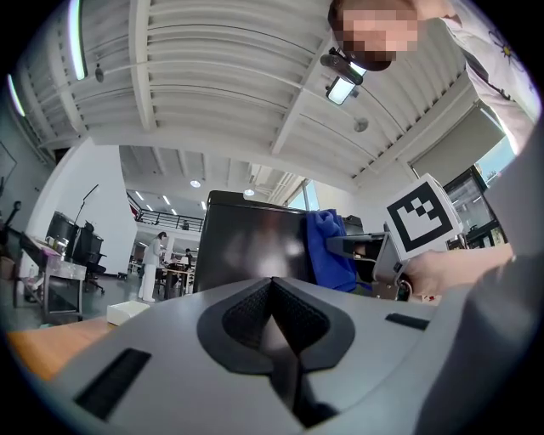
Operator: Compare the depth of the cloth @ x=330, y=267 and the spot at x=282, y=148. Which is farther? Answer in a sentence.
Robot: In this photo, of the cloth @ x=330, y=267 and the spot at x=282, y=148, the more distant one is the spot at x=282, y=148.
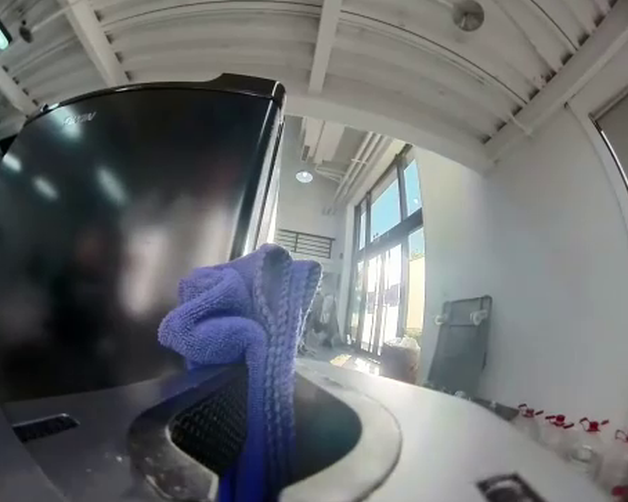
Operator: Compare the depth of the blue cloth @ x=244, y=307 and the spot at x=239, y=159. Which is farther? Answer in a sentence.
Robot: In this photo, of the blue cloth @ x=244, y=307 and the spot at x=239, y=159, the more distant one is the spot at x=239, y=159.
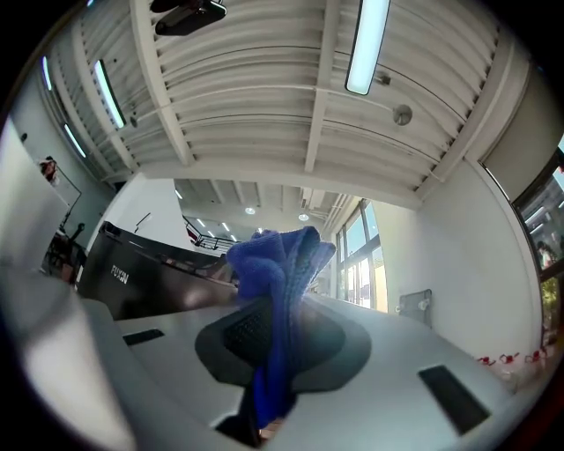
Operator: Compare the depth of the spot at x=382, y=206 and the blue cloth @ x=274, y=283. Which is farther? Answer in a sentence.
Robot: In this photo, of the spot at x=382, y=206 and the blue cloth @ x=274, y=283, the more distant one is the spot at x=382, y=206.
